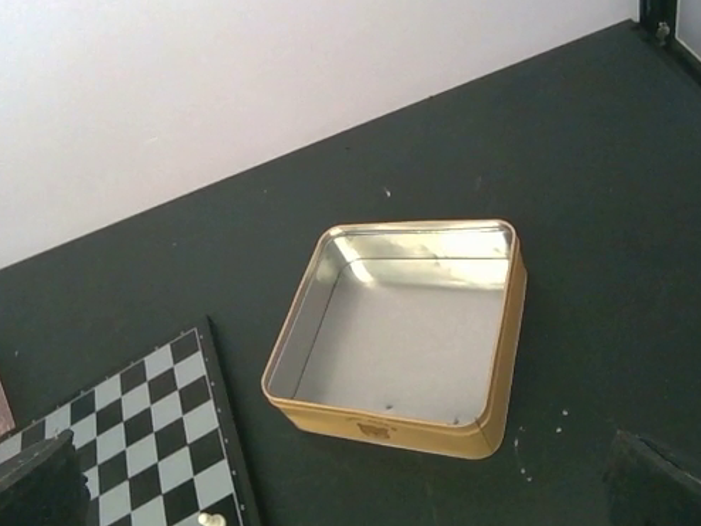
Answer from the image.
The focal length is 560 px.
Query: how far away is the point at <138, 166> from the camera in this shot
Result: Depth: 76.9 centimetres.
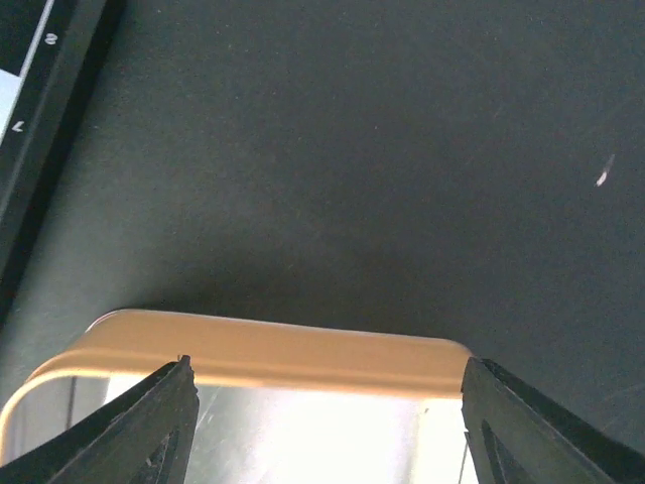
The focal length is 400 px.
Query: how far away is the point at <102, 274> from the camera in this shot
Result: Depth: 15.9 centimetres.
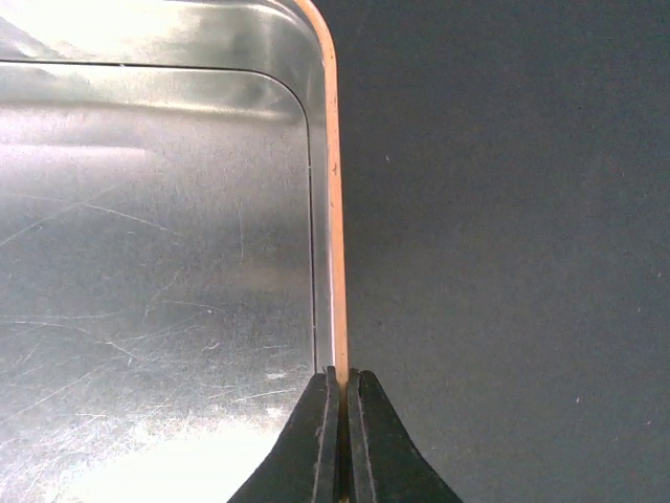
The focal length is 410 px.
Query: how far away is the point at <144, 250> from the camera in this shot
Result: Depth: 12.2 centimetres.
